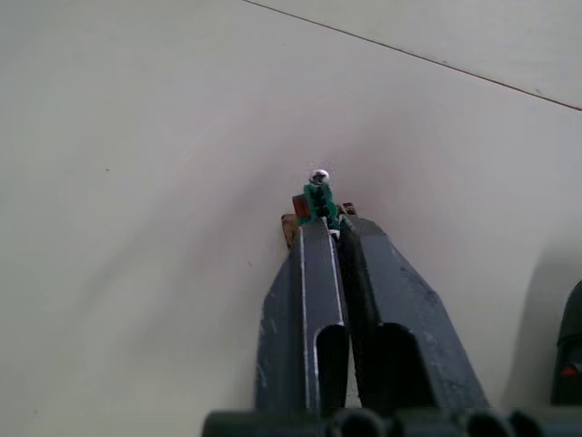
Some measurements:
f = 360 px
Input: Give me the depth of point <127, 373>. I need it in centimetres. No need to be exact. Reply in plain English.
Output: In this image, the depth of point <127, 373> is roughly 10 centimetres.
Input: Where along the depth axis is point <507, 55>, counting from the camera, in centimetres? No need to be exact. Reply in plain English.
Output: From the viewpoint of this photo, point <507, 55> is 15 centimetres away.
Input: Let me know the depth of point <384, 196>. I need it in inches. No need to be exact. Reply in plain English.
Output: Point <384, 196> is at a depth of 5 inches.
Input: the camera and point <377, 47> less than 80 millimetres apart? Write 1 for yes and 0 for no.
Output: 0
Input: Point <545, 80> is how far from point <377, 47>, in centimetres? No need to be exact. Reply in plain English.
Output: Between point <377, 47> and point <545, 80>, the distance is 7 centimetres.
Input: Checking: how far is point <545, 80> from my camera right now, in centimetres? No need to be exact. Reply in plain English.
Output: The distance between the lens and point <545, 80> is 15 centimetres.
